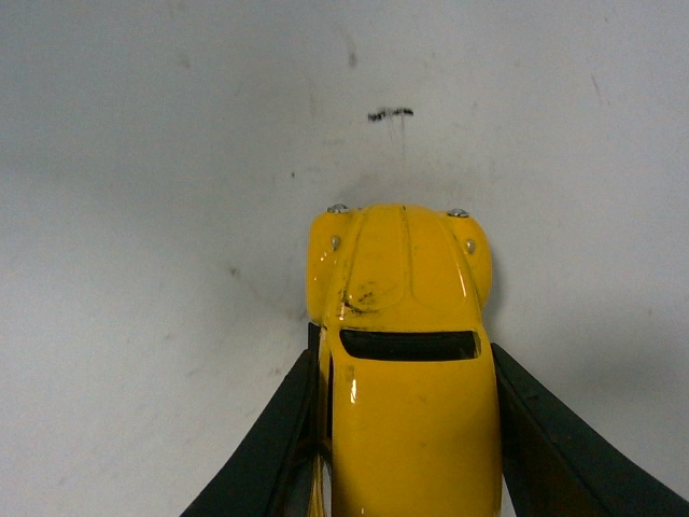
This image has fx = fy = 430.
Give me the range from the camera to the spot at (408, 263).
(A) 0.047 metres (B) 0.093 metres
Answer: B
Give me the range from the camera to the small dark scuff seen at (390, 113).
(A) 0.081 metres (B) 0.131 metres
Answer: B
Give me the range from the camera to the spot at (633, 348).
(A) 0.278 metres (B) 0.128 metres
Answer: B
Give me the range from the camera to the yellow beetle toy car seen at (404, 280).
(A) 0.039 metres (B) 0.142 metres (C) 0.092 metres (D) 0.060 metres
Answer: C
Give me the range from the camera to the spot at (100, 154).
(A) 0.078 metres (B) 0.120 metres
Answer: B
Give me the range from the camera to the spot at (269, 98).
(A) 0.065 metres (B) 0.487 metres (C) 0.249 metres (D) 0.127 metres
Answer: D
